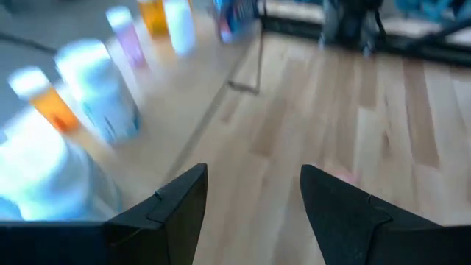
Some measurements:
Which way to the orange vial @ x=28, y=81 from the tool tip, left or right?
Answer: For the orange vial @ x=28, y=81, it's left.
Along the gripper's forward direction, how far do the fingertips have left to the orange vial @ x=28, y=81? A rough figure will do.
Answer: 0.12 metres forward.
